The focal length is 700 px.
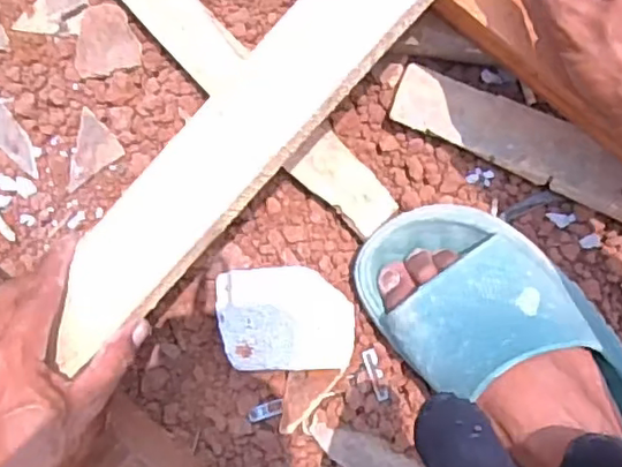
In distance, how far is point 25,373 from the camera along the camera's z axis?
0.390 meters

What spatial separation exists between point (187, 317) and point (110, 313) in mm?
145

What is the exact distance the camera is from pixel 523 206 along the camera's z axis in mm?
525

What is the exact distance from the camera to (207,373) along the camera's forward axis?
1.878 ft

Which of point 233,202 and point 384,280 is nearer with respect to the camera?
point 233,202

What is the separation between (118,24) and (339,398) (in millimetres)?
359

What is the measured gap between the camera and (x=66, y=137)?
610 mm

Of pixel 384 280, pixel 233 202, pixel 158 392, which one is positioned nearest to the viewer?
pixel 233 202

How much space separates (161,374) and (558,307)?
13.09 inches

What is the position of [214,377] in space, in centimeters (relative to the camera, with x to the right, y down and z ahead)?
(-7.8, 11.7, 56.8)

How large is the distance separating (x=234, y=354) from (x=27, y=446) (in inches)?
6.42

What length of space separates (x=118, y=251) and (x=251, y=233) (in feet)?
0.499

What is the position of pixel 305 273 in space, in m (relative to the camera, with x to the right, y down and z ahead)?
(-0.004, 0.031, 0.539)

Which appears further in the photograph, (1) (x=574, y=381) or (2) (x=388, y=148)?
(2) (x=388, y=148)

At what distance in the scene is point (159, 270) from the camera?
0.434m

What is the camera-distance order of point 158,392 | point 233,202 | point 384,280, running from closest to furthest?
point 233,202 → point 384,280 → point 158,392

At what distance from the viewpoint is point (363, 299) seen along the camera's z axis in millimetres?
532

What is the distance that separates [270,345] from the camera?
503 mm

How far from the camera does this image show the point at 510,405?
1.450ft

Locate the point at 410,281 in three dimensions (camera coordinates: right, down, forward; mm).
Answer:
(73, 36, 511)

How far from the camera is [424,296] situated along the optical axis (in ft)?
1.585

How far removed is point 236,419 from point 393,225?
198 mm

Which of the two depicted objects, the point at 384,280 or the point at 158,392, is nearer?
the point at 384,280
